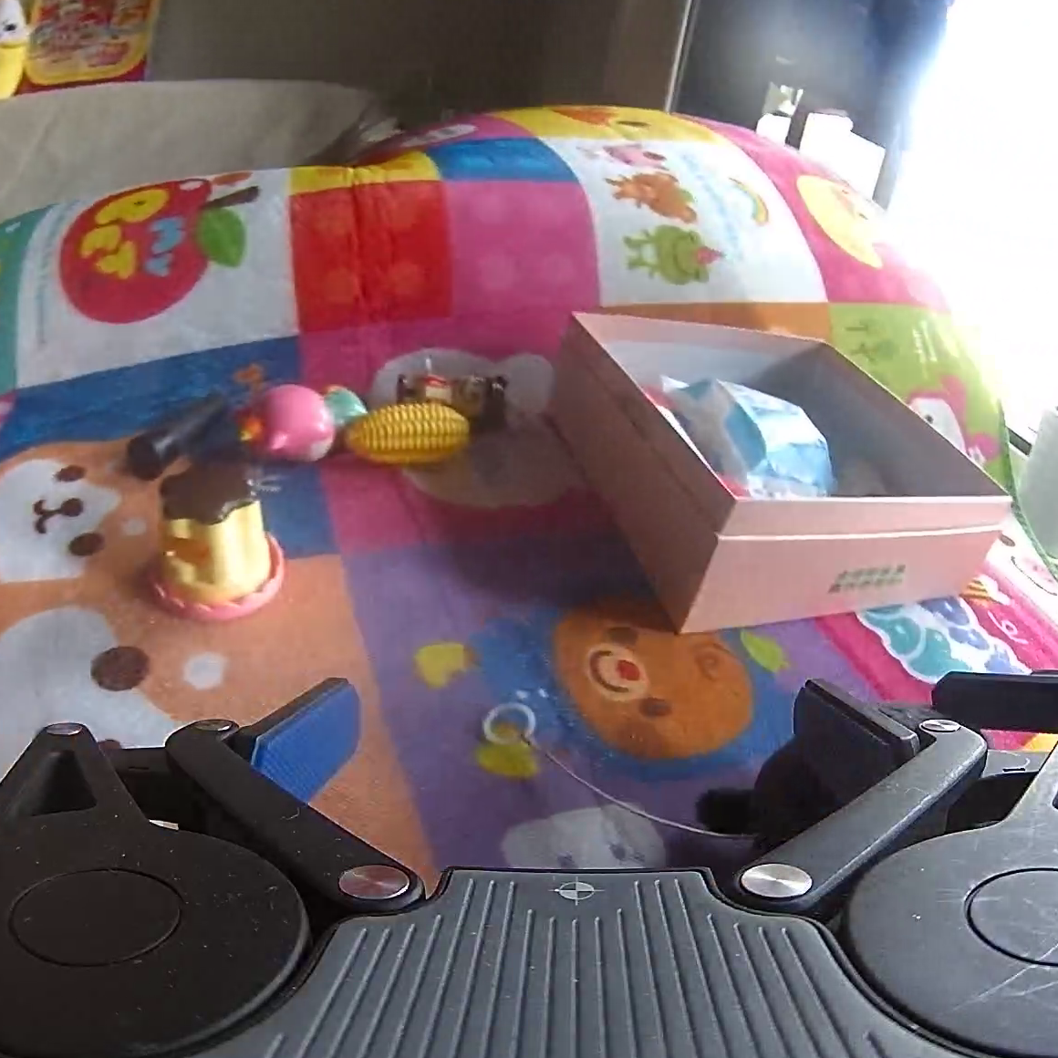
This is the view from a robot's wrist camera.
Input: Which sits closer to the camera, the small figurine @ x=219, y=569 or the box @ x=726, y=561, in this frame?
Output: the small figurine
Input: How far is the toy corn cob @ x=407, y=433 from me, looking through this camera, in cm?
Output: 33.1 centimetres
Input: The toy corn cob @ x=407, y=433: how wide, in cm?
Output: 3.1 centimetres
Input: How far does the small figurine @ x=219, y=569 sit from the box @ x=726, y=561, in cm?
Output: 19.3 centimetres
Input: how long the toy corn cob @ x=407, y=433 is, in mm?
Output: 64 millimetres
